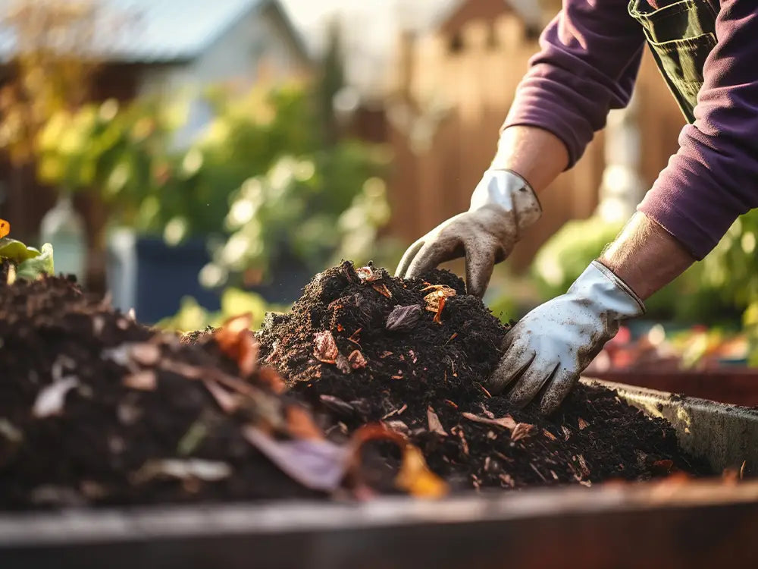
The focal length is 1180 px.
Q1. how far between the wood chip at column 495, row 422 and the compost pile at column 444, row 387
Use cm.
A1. Around 6.9 centimeters

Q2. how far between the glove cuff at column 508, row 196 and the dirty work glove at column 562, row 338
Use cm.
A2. Around 27.7 centimeters

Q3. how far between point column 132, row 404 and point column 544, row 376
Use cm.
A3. Around 54.4 centimeters

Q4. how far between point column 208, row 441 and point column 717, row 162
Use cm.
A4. Around 68.3 centimeters

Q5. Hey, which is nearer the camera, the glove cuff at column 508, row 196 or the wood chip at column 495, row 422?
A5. The wood chip

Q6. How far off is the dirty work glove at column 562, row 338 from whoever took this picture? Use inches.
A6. Around 54.4 inches

